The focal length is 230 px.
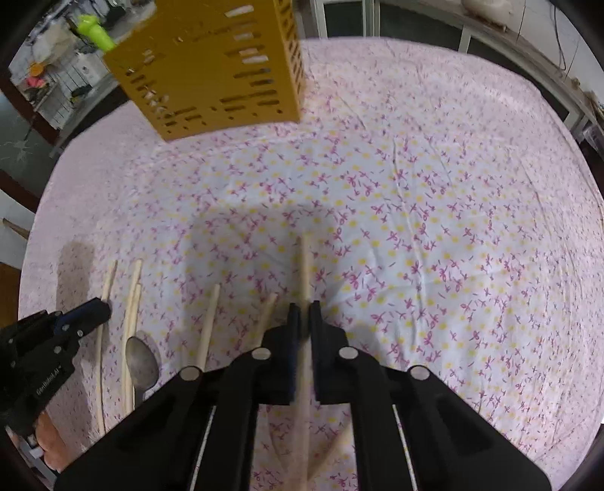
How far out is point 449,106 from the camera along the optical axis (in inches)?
6.45

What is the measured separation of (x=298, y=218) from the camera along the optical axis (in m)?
0.15

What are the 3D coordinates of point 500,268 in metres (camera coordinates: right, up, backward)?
(0.134, -0.014, -0.114)

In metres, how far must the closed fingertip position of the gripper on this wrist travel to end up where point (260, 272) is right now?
0.04

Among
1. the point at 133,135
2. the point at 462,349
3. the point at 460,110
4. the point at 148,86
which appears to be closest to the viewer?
the point at 462,349

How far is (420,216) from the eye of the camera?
0.14 metres

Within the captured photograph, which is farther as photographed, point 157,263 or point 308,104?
point 308,104

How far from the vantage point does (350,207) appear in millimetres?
144

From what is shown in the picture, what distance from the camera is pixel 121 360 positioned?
131 mm

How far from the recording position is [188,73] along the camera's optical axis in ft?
0.41

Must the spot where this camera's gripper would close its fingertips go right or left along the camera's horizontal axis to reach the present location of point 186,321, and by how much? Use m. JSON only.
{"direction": "left", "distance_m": 0.078}

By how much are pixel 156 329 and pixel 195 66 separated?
0.648 ft

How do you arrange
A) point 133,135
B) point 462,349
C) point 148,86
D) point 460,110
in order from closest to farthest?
1. point 462,349
2. point 148,86
3. point 460,110
4. point 133,135

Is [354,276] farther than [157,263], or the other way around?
[157,263]

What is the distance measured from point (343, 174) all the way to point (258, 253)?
0.256ft

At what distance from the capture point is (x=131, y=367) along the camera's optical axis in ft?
0.39

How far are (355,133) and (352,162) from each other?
0.03 meters

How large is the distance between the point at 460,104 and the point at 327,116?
14.7cm

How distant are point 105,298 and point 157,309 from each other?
7.5cm

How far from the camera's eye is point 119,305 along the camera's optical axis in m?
0.15

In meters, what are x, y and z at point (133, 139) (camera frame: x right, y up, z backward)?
(-0.217, 0.139, -0.216)

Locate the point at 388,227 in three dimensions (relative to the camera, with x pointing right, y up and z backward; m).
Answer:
(0.053, 0.013, -0.136)

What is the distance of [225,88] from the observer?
14.7 centimetres

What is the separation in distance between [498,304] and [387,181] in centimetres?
11.4

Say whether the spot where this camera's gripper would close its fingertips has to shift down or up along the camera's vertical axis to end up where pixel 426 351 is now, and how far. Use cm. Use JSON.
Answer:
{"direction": "down", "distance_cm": 2.2}

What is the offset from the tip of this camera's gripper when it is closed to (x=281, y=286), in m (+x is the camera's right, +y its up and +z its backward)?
(-0.013, 0.014, -0.005)
